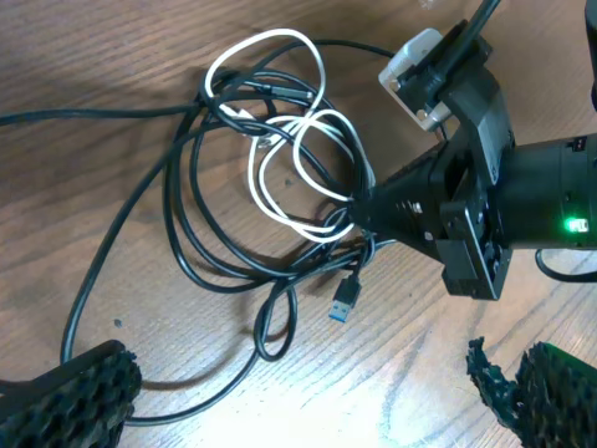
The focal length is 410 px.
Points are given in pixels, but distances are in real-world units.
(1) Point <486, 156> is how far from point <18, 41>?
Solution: 281 millimetres
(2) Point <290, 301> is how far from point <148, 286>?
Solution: 92 millimetres
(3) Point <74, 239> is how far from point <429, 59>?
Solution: 223 millimetres
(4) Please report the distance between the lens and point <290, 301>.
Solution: 283 millimetres
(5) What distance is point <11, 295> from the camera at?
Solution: 238 millimetres
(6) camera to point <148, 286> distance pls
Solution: 260 millimetres
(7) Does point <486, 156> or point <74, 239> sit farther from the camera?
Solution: point <74, 239>
